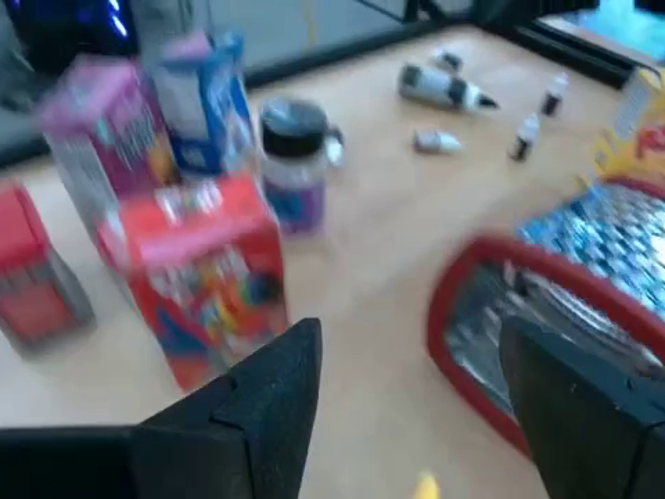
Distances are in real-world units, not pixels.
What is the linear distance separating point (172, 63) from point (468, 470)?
12.61 inches

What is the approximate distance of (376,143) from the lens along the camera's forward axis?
467mm

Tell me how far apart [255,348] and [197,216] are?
97 mm

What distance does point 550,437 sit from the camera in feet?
0.259

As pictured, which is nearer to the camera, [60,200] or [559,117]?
[60,200]

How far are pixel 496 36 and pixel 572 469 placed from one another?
2.406 feet

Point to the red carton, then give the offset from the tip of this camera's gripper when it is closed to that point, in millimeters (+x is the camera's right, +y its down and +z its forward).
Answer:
(197,284), offset (-82, -3, 111)

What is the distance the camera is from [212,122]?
338 mm

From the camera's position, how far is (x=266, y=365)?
7.9cm

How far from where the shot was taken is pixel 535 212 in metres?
0.400

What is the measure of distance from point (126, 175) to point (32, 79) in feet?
7.845

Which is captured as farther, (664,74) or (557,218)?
(664,74)

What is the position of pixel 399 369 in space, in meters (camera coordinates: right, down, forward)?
(0.045, 0.079, 0.293)

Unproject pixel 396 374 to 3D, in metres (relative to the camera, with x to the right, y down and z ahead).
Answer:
(0.042, 0.082, 0.290)

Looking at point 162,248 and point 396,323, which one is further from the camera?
point 396,323

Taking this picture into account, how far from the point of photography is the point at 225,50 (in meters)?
0.340

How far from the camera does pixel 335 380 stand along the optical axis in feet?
0.939

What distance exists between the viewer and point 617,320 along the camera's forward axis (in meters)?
0.178
